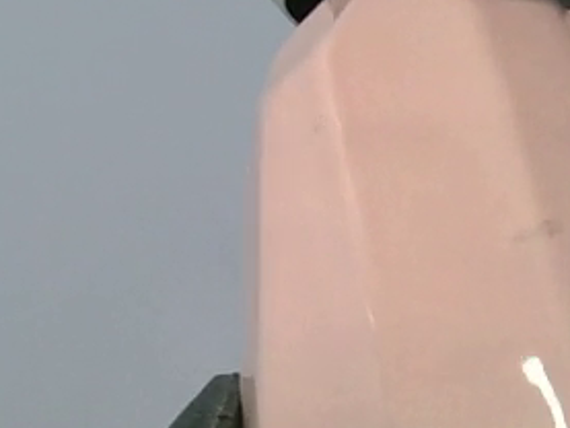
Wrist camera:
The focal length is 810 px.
depth from camera for the surface at x=268, y=348
Measure in mm.
Answer:
116 mm
Does the surface at x=149, y=402 lie farther from the camera than the surface at x=289, y=140?
Answer:
yes
Say the depth of the surface at x=7, y=348. Measure in mm.
Answer:
537 mm
